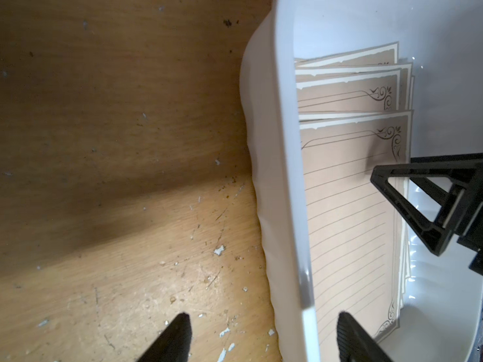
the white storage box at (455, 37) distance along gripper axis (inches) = 6.1
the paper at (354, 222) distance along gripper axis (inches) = 4.7
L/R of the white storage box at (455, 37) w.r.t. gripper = right
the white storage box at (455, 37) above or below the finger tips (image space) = above
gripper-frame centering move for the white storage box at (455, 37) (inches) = right: 6.3; up: 4.6
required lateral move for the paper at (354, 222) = right
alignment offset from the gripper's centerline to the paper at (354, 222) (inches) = right: 3.7; down: 1.1
